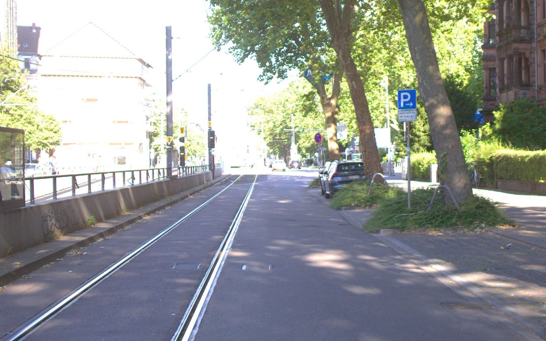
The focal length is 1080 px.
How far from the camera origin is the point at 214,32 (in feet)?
208

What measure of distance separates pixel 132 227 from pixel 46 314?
13.2 meters

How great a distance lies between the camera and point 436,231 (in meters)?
21.8

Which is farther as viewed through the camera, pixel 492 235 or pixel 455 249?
pixel 492 235

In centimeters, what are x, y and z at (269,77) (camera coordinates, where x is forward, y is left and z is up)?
(6287, 18, 534)

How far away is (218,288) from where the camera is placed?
12.7 m

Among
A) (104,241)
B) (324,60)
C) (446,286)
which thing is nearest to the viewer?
(446,286)

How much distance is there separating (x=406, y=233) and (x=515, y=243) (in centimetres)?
351

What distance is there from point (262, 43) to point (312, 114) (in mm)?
4903

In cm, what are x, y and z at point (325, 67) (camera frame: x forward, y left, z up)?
(5692, -276, 538)

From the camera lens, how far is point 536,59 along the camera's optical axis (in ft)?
211

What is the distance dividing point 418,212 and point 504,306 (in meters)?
11.2

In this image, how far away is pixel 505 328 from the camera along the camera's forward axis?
1002cm

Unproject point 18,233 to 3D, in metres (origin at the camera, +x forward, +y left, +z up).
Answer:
(15.83, 3.72, -0.91)

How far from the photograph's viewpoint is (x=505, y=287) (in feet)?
42.7

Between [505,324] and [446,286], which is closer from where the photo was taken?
[505,324]

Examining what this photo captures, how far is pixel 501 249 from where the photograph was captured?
1748 centimetres

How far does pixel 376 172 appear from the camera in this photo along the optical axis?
38.8m

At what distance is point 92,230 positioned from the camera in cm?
2114

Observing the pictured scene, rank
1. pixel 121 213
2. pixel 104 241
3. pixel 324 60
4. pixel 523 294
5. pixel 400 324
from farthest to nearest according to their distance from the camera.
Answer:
pixel 324 60 > pixel 121 213 > pixel 104 241 > pixel 523 294 > pixel 400 324

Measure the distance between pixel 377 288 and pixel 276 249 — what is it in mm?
5372

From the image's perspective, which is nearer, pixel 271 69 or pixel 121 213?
pixel 121 213

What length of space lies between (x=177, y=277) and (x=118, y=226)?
8.72m
